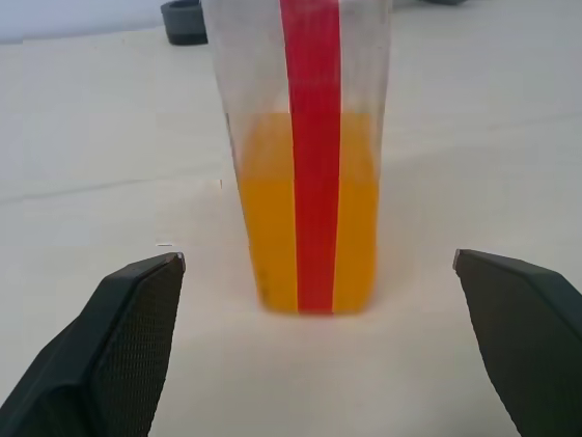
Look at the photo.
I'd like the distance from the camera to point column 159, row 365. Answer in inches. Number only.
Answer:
3.2
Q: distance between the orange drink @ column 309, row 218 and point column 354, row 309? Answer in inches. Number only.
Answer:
1.6
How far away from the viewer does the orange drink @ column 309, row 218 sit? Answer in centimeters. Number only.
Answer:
12.4
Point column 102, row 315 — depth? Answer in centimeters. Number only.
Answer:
6.7
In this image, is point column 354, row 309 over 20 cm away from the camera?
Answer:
No
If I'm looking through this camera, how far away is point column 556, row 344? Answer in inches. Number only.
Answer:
2.6
